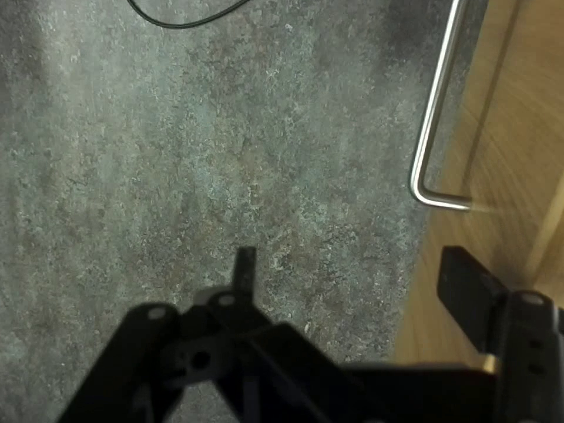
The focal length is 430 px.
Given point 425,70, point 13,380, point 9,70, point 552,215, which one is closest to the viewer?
point 552,215

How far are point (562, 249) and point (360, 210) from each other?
0.94 metres

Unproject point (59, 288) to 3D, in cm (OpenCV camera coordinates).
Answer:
(-75.4, 26.2, 143.3)

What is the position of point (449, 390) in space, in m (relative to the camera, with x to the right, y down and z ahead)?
(0.034, 0.037, 0.090)

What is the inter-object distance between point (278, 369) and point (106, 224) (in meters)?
1.29

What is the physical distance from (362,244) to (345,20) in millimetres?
537

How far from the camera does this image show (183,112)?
1.05 meters

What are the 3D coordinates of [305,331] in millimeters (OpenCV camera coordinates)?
(69, 355, 1277)

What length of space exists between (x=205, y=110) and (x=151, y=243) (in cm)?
45.3

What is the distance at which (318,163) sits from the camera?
104.4cm

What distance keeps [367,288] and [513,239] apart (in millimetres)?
1041

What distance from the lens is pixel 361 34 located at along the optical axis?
2.950 feet

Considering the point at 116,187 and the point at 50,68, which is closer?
the point at 50,68

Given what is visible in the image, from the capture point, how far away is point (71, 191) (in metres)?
1.24

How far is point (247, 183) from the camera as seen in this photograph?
1102 mm

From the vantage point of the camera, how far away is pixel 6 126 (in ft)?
3.90

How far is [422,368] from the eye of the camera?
0.320 feet

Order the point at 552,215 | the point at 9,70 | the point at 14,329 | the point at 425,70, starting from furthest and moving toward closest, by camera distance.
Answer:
the point at 14,329 → the point at 9,70 → the point at 425,70 → the point at 552,215

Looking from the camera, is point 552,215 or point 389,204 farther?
point 389,204

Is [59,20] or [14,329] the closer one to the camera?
[59,20]

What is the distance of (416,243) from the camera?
109.1cm

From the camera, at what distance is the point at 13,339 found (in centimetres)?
159.9

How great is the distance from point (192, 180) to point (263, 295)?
1.287 ft
